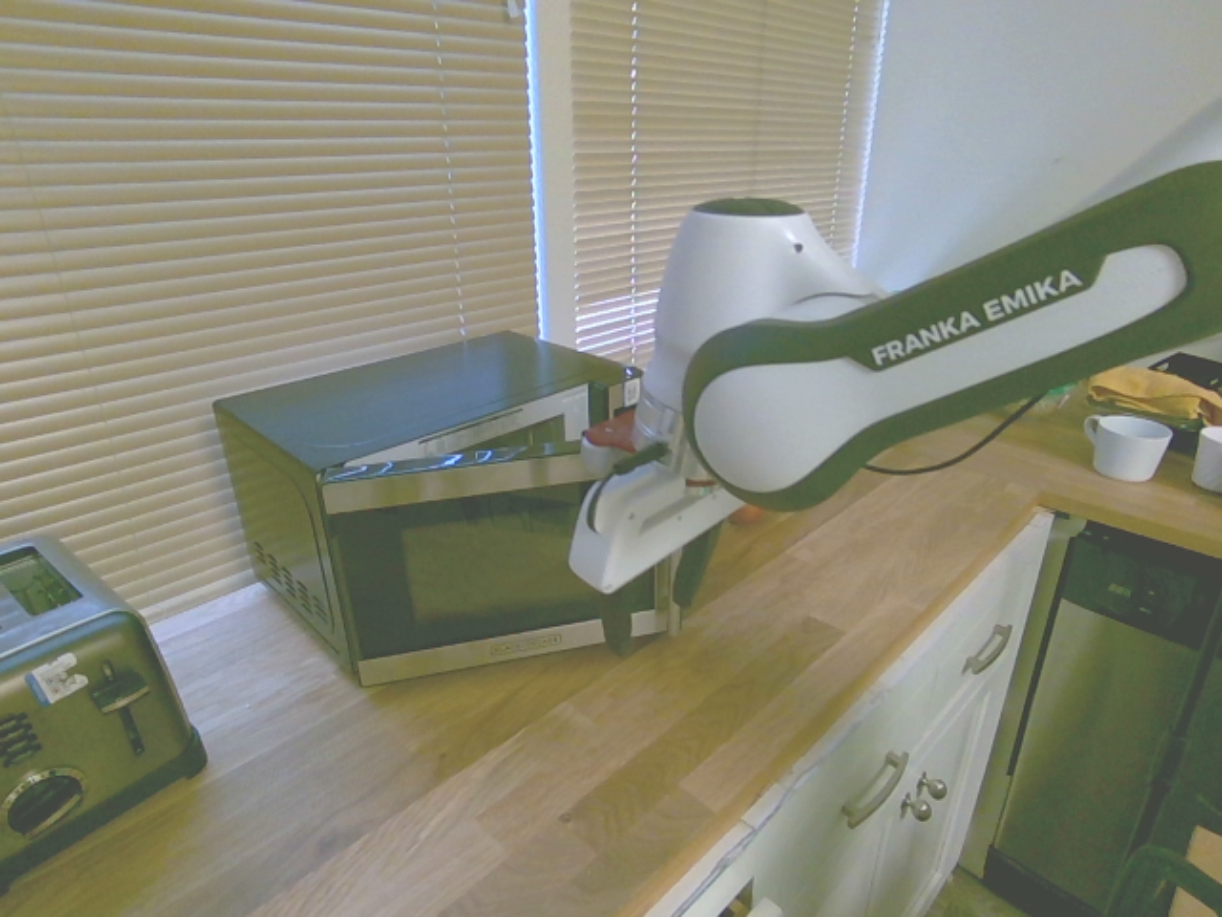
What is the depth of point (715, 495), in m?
0.58
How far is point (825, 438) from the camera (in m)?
0.36
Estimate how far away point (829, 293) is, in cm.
44.2
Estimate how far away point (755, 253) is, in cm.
44.2
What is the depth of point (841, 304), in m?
0.42
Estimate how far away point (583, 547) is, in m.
0.52
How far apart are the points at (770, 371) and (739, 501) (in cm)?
27.2
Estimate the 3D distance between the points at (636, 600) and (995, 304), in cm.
34.6
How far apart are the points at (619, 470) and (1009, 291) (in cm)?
25.0
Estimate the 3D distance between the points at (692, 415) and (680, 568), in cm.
28.3
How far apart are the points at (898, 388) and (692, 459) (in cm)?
18.9
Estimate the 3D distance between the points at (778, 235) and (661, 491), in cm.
17.9
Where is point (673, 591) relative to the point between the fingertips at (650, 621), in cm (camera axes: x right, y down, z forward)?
2.2, -2.1, 2.9
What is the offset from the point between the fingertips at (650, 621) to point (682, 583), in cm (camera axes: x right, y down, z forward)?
2.9, -2.9, 1.8
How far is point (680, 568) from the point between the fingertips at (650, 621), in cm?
5.3
